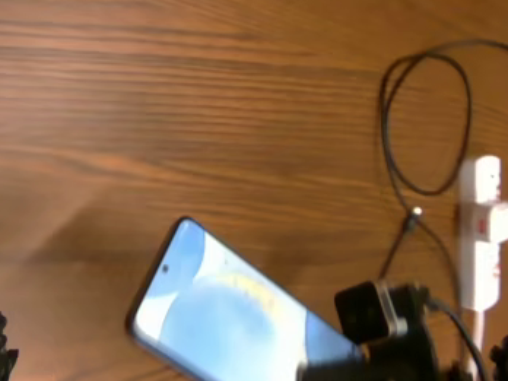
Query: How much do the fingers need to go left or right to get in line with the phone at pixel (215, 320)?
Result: 1.3 cm left
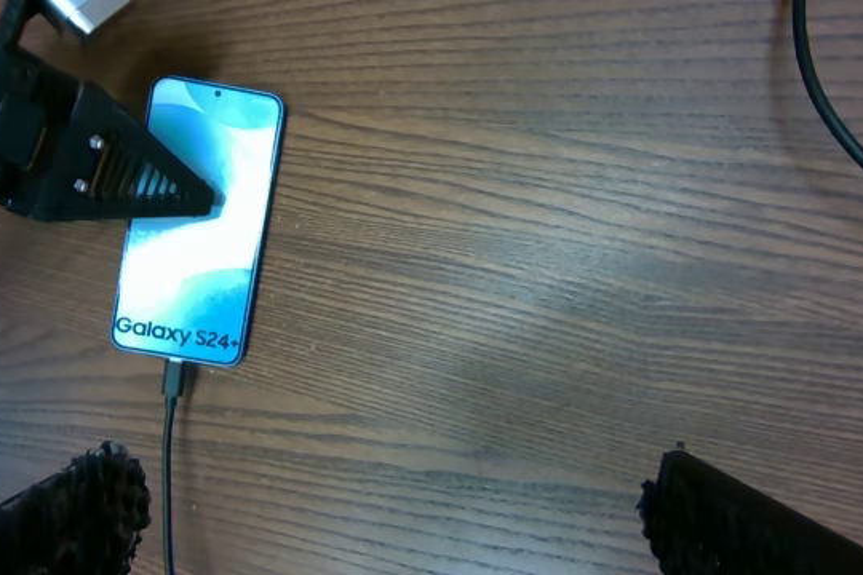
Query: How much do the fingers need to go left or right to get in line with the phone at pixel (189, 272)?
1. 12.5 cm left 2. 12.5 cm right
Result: 1
